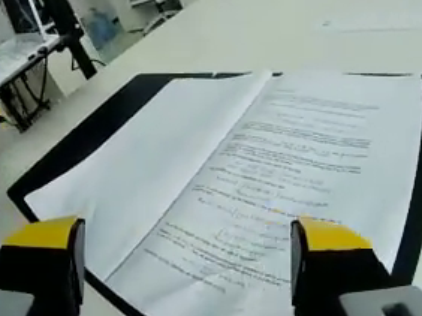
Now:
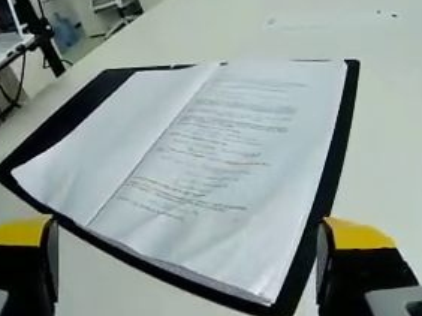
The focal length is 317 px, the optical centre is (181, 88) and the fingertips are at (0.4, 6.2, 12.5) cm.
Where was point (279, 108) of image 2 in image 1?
[348, 139]
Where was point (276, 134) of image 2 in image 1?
[347, 175]
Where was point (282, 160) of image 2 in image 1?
[355, 215]
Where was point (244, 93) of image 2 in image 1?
[305, 117]
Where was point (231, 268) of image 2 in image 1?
out of view
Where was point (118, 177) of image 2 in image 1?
[147, 220]
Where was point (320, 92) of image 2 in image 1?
[397, 118]
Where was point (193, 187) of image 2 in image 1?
[240, 247]
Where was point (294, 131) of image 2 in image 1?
[369, 171]
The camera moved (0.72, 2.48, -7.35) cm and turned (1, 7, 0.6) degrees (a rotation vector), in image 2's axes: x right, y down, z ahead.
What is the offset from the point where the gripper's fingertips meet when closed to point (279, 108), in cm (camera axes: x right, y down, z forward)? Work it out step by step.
Match in image 1: (348, 139)
Lens distortion: too large to triangulate
Depth ≈ 33.0 cm
Right of the camera ≈ 10.5 cm
Down from the camera ≈ 2.2 cm
From the fingertips = (right, down, depth) - fingertips = (10.5, 2.2, 33.0) - (0.4, 6.2, 12.5) = (10.1, -4.0, 20.5) cm
Between the fingers? no
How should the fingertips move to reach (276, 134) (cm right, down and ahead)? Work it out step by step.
Match in image 1: (347, 175)
Lens distortion: too large to triangulate
Depth ≈ 29.8 cm
Right of the camera ≈ 9.3 cm
Down from the camera ≈ 4.5 cm
From the fingertips = (right, down, depth) - fingertips = (9.3, 4.5, 29.8) - (0.4, 6.2, 12.5) = (8.9, -1.7, 17.3) cm
Between the fingers? no
